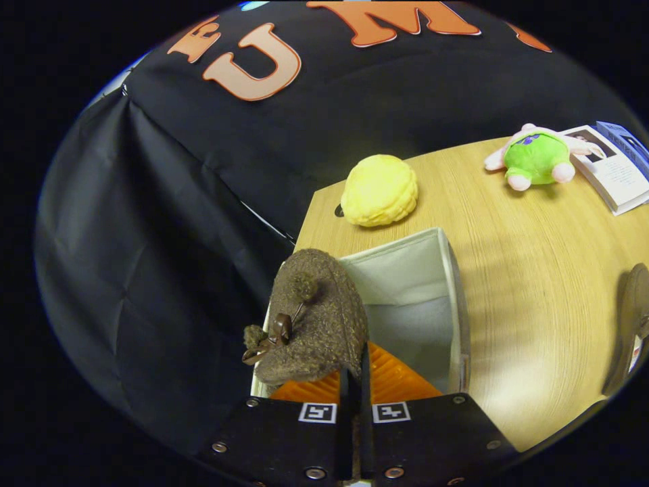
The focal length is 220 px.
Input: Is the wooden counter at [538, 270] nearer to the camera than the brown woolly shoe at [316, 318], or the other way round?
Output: The brown woolly shoe, I think.
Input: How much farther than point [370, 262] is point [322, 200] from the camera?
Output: About 19.5 inches.
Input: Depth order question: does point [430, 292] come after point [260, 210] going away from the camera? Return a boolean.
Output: False
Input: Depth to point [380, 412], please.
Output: That's 2.2 inches.
